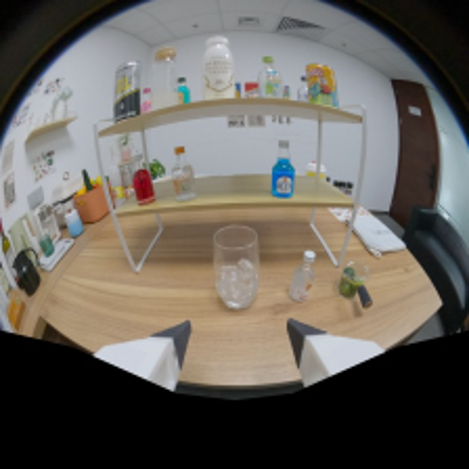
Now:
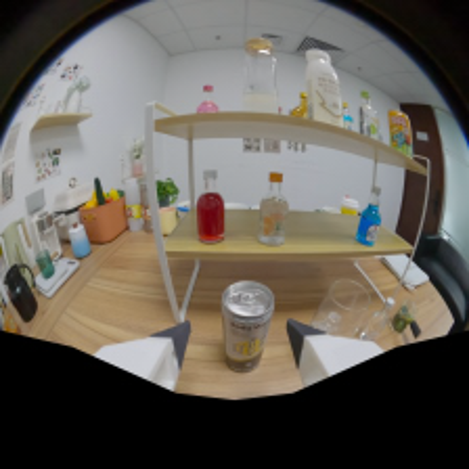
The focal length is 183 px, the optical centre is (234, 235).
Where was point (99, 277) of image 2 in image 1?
[88, 248]
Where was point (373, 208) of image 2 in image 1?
[283, 162]
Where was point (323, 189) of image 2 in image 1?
[311, 159]
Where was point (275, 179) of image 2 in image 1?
[178, 151]
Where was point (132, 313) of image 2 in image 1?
[107, 268]
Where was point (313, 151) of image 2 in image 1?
[298, 123]
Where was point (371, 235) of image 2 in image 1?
[282, 187]
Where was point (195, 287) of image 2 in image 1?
[155, 246]
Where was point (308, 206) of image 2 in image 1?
hidden
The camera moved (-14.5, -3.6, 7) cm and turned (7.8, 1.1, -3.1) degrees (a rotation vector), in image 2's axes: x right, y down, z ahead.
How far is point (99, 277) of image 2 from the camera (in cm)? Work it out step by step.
Same point in image 1: (88, 248)
Lens distortion: too large to triangulate
Estimated depth ≈ 39.7 cm
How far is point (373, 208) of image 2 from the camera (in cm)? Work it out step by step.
Same point in image 1: (283, 162)
Lens distortion: too large to triangulate
Estimated depth ≈ 23.0 cm
